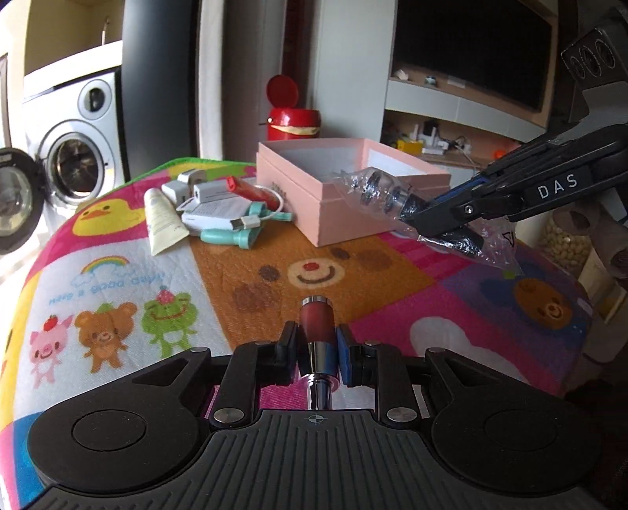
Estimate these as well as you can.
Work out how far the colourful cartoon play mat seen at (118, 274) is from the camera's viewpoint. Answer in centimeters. 23.0 centimetres
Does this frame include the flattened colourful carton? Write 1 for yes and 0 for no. 0
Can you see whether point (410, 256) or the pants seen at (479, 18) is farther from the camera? not in this picture
